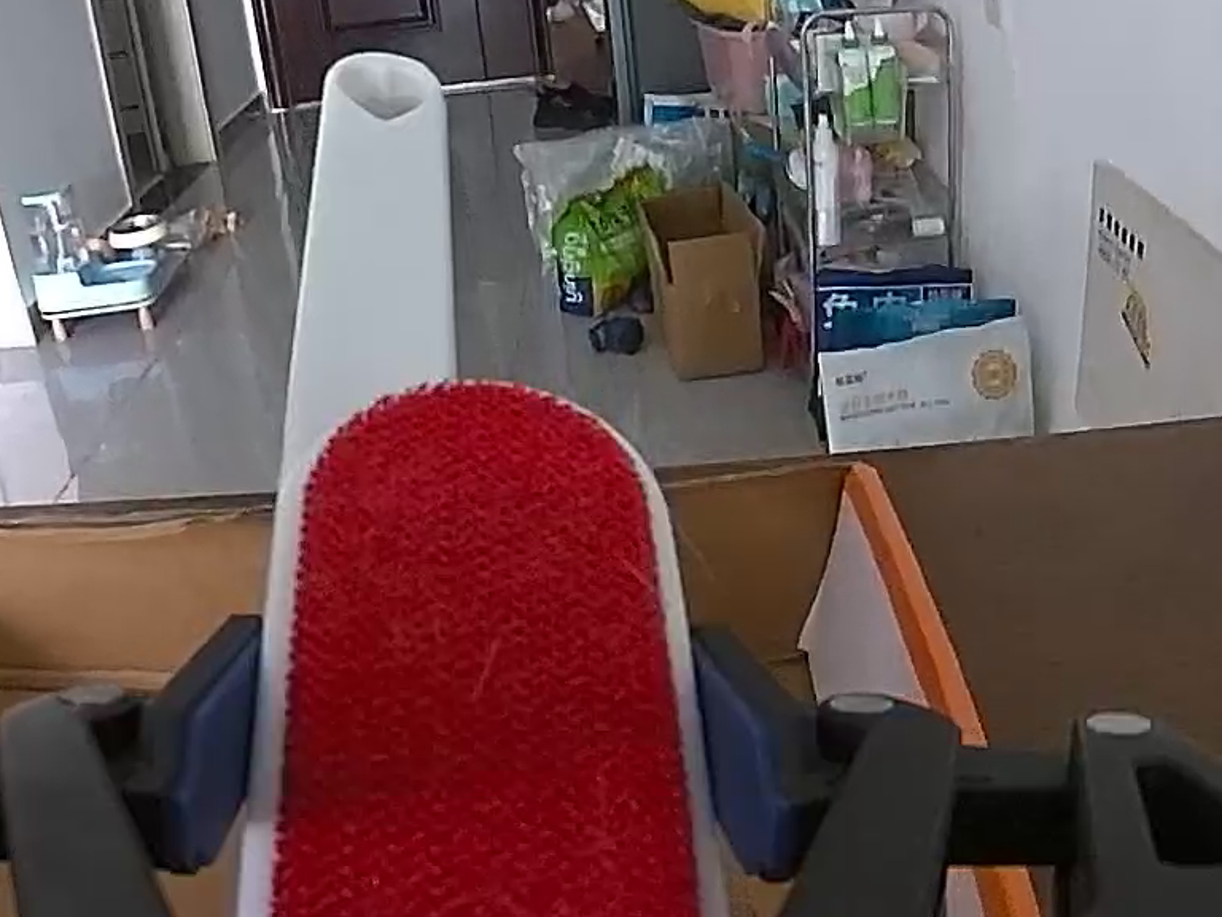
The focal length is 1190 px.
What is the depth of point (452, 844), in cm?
10.9
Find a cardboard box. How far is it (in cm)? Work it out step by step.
Position in the image: (710, 276)
Edge pixels: (653, 289), (762, 275)
Size in pixels = sqrt((762 - 653)^2 + (289 - 275)^2) = 110 px
True size ≈ 20.1 cm
Depth = focal length * true size / size in pixels = 1190 * 20.1 / 110 = 217.4 cm
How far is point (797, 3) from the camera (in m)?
2.040
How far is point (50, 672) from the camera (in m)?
0.378
